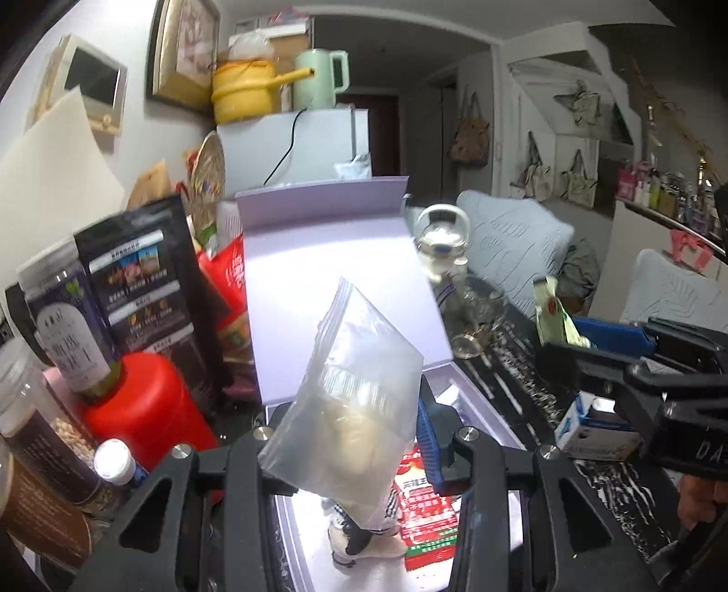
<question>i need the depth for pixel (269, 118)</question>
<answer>Somewhere near 71.7 cm.</answer>
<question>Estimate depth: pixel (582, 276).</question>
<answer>Its depth is about 150.6 cm.</answer>
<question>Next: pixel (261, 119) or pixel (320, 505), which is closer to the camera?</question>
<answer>It looks like pixel (320, 505) is nearer.</answer>
